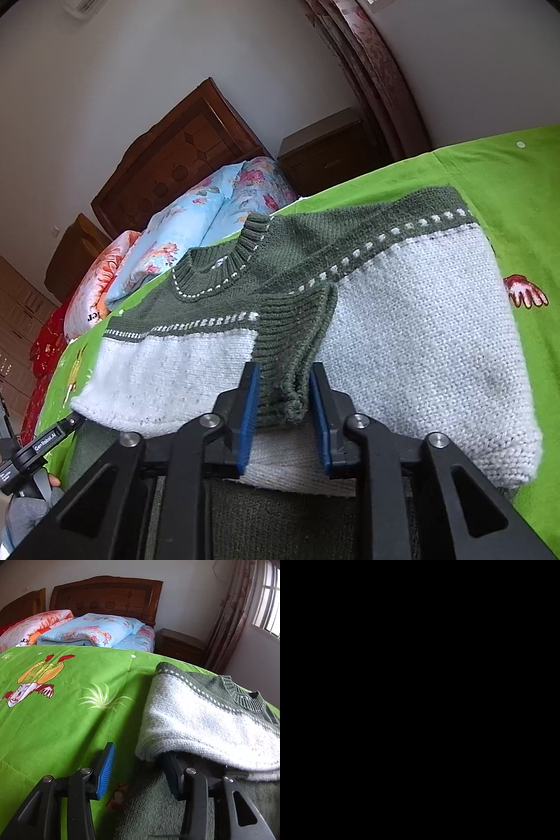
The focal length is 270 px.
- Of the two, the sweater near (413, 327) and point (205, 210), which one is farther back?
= point (205, 210)
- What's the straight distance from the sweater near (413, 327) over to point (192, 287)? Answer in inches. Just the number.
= 9.4
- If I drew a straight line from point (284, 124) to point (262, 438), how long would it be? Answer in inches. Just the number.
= 66.3
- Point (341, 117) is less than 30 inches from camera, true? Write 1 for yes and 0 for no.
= 0
